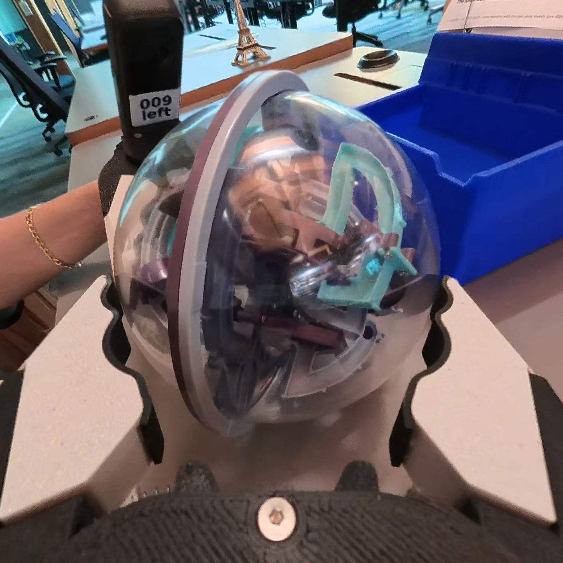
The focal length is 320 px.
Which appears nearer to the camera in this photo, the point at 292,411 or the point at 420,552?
the point at 420,552

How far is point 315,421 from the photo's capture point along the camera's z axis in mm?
194

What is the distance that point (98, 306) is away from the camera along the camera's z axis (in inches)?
3.98

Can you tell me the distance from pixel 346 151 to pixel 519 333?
0.184 metres

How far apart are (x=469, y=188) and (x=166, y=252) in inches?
6.48

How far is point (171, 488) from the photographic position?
0.181 m

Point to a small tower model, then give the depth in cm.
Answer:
(245, 33), 83.3 cm

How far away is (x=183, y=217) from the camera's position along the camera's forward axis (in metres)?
0.094

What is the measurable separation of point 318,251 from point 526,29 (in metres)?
0.383

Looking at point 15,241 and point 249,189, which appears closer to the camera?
point 249,189

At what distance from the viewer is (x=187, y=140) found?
11.6 centimetres

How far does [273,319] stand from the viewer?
0.107 meters

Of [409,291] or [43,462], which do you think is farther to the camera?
[409,291]

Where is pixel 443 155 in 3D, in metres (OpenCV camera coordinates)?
(0.190, -0.147, 0.390)

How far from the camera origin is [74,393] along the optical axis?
0.072 meters

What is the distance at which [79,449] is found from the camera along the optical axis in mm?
61

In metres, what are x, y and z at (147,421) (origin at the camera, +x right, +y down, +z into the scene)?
(-0.029, 0.030, 0.068)

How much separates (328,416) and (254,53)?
38.36 inches
